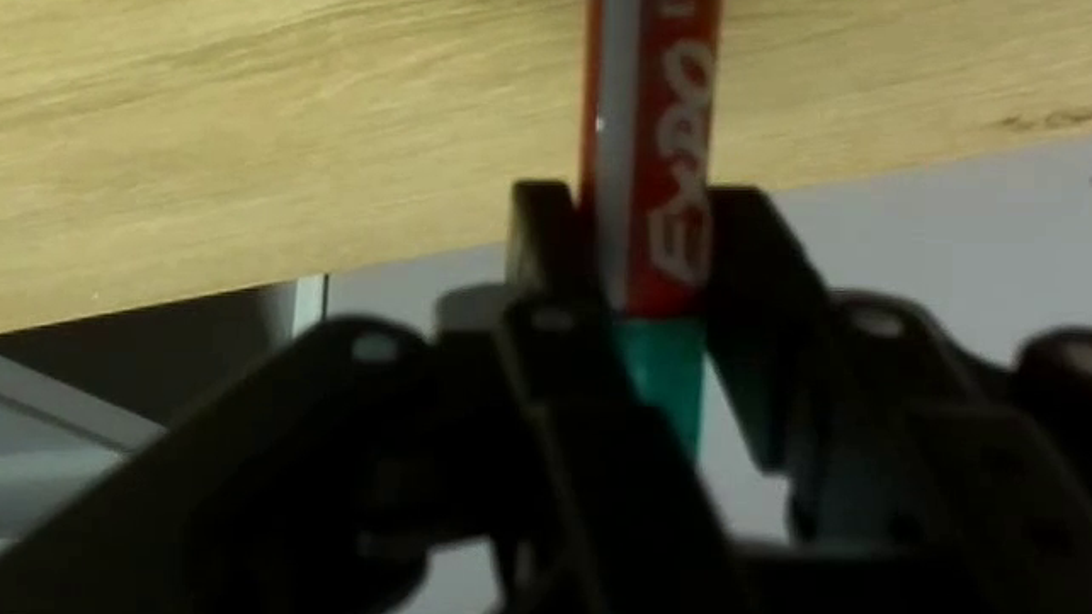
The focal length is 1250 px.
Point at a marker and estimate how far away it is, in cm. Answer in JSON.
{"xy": [652, 28], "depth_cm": 15.3}
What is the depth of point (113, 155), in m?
0.374
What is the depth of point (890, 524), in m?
0.103
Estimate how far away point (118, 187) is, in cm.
39.1
